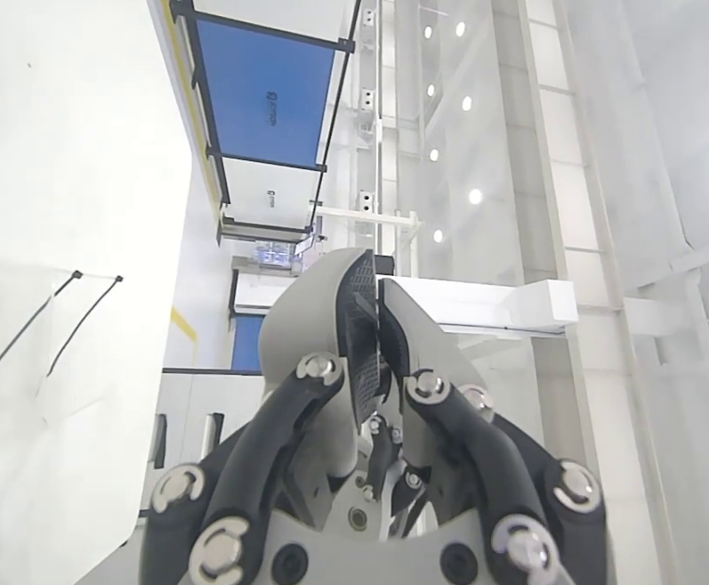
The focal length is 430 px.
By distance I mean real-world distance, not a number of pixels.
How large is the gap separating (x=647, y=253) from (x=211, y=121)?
3.405 m

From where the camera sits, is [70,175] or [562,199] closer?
[70,175]

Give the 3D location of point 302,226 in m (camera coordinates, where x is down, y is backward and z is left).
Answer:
(-0.822, -5.089, 0.648)

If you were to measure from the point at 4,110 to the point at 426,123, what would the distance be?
5.841 meters

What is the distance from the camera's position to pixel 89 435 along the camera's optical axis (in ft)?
1.360

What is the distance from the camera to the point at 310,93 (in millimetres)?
2822

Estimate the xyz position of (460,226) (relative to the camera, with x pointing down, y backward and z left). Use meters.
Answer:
(-0.782, -4.761, -1.268)

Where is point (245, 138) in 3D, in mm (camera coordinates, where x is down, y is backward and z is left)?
(-1285, -3378, 910)

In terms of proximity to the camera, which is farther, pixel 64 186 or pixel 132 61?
pixel 132 61

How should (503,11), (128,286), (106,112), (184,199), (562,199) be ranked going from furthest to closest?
(503,11) → (562,199) → (184,199) → (128,286) → (106,112)

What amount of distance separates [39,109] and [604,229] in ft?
11.511

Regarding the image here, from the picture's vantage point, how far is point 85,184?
360 millimetres

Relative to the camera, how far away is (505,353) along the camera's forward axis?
12.874ft

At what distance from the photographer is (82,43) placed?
12.49 inches

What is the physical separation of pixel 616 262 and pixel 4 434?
3.566m

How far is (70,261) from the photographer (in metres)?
0.351

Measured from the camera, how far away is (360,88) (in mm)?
5610

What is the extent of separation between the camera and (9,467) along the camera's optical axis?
28.6cm

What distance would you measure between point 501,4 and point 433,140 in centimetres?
167.5

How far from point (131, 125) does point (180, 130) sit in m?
0.185

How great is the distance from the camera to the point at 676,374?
250.7 centimetres

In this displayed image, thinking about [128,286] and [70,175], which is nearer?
[70,175]

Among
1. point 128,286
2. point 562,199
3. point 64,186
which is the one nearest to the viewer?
point 64,186
